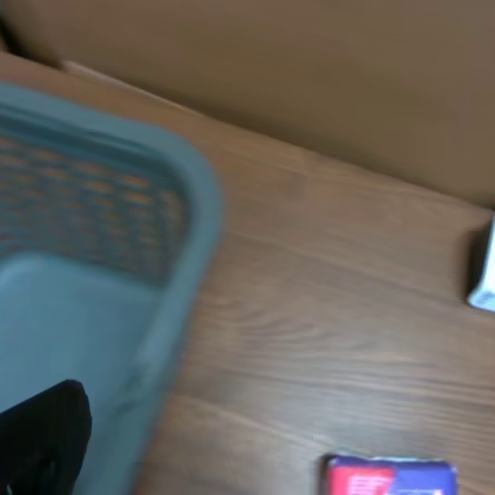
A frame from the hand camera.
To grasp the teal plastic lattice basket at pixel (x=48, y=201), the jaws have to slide left.
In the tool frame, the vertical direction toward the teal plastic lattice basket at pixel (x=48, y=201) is down.
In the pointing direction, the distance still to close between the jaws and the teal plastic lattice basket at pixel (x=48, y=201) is 30.8cm.
